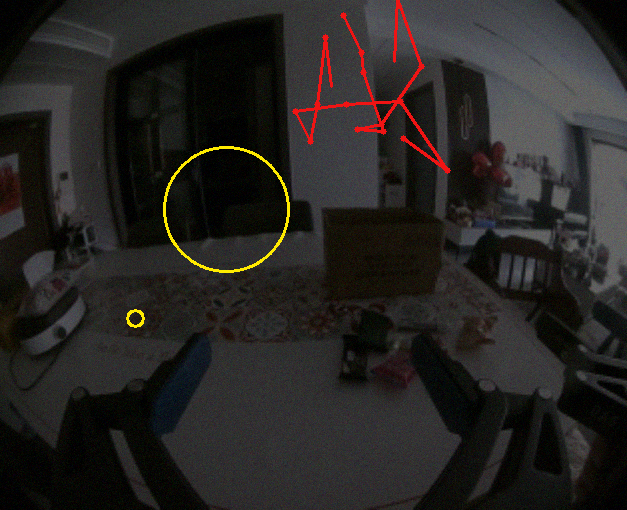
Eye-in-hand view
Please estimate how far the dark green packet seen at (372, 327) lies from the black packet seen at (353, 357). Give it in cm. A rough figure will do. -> about 6 centimeters
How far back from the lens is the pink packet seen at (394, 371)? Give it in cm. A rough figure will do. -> about 28 centimeters
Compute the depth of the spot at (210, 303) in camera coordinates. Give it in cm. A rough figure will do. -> about 48 centimeters
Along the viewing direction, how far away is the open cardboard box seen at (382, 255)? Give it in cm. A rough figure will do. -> about 42 centimeters
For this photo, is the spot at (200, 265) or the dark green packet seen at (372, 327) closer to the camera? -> the dark green packet seen at (372, 327)
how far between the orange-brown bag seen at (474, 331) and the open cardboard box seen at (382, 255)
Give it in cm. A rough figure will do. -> about 21 centimeters
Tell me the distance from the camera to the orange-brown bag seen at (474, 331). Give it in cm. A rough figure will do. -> about 30 centimeters
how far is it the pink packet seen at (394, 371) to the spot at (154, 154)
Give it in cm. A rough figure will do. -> about 206 centimeters
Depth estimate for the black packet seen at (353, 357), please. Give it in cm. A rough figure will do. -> about 32 centimeters
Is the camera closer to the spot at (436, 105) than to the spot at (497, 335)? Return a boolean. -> false
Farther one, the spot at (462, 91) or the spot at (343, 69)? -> the spot at (462, 91)
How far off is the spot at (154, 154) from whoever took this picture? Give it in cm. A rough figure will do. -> about 146 centimeters
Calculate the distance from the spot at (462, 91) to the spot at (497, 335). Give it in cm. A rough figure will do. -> about 291 centimeters
